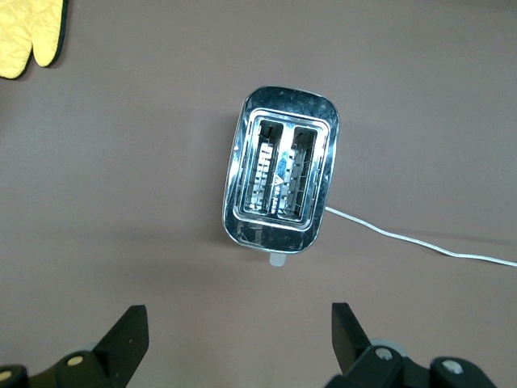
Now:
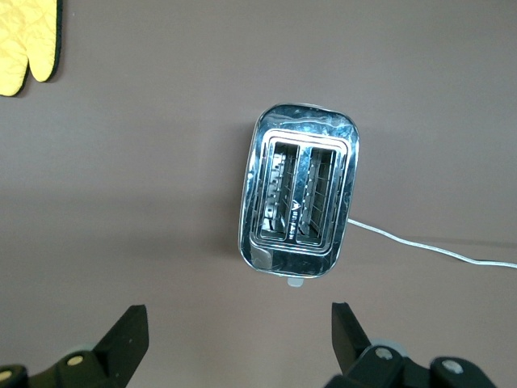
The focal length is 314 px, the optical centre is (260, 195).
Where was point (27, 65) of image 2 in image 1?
[31, 51]
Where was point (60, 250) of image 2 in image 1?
[48, 230]
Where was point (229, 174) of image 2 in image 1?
[218, 161]
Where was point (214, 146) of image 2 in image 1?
[205, 134]
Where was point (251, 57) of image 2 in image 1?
[243, 53]
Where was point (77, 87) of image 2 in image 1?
[77, 74]
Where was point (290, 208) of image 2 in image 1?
[272, 184]
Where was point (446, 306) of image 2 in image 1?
[426, 299]
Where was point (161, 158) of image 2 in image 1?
[154, 144]
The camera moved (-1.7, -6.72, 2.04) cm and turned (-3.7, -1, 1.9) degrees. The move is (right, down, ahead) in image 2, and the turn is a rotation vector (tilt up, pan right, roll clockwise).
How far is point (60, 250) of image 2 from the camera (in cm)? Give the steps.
Match in image 1: (48, 230)
Lens distortion: small
With the camera's turn undone = (48, 230) rotated by (3.7, 1, -1.9) degrees = (58, 216)
Shift in y = 216 - 250 = -34 px
Pixels from centre = 216 - 195 = 21 px
Depth = (focal length * move down - pixels from centre * move ahead) / shift = (314 * (-6.72) - 21 * 2.04) / (-34) = (-2110.08 - 42.84) / (-34) = -2152.92 / (-34) = 63.3 cm
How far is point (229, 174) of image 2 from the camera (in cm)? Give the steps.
Match in image 1: (218, 161)
Lens distortion: small
With the camera's turn undone = (218, 161) rotated by (3.7, 1, -1.9) degrees = (222, 142)
Shift in y = 142 - 174 = -32 px
Pixels from centre = 142 - 195 = -53 px
Depth = (focal length * move down - pixels from centre * move ahead) / shift = (314 * (-6.72) - (-53) * 2.04) / (-32) = (-2110.08 - (-108.12)) / (-32) = -2001.96 / (-32) = 62.6 cm
